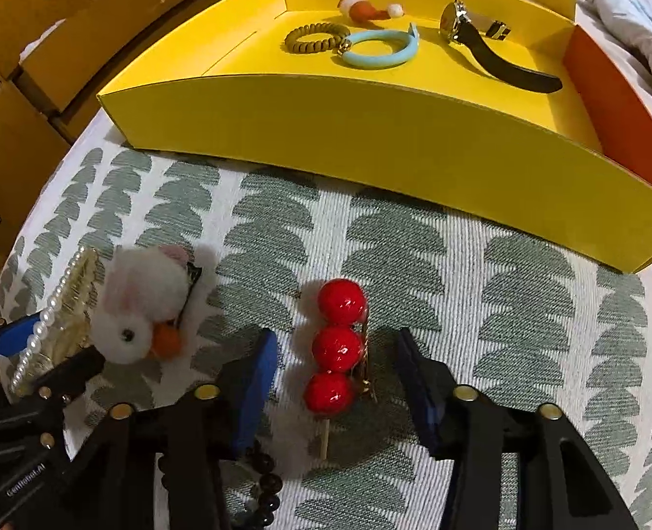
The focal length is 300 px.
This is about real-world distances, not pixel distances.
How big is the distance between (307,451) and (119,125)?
0.223 meters

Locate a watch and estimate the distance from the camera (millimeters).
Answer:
(481,45), 148 millimeters

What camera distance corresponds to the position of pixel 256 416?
8.1 centimetres

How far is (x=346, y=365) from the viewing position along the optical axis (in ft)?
0.344

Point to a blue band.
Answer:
(379,52)

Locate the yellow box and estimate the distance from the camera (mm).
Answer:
(388,142), 105 mm

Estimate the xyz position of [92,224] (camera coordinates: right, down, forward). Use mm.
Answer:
(-166, -28, 166)

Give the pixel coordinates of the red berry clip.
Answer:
(337, 347)

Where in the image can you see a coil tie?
[315,37]

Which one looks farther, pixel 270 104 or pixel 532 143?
pixel 270 104

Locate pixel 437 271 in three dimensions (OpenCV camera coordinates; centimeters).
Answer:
(4.7, 0.3, 12.2)

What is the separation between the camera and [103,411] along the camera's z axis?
119mm

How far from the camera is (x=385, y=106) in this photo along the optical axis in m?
0.090

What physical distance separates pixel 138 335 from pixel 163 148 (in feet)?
0.410

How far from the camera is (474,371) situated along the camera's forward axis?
0.352 ft

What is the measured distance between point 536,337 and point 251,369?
0.374ft

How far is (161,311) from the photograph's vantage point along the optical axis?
0.114 m

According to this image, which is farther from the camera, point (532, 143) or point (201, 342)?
point (201, 342)

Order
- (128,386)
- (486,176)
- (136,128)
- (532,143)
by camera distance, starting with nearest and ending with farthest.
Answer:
1. (532,143)
2. (486,176)
3. (128,386)
4. (136,128)

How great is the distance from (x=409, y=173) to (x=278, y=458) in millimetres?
132

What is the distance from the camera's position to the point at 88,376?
0.118 metres

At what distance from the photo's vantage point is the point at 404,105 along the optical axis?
0.087 m
